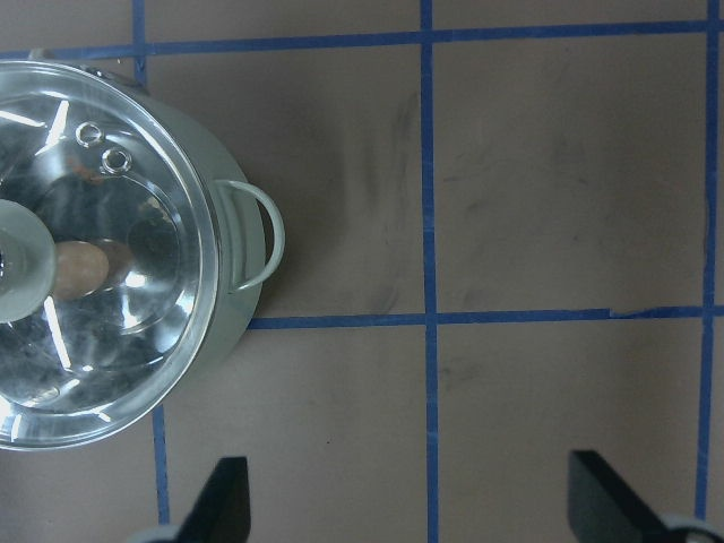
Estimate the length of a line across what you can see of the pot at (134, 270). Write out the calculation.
True size ≈ 20.7 cm
Edges: (142, 91), (142, 416)
Apparent size = 416 - 91 = 325 px
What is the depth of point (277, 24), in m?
0.431
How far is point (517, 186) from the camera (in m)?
0.437
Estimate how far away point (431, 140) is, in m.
0.436
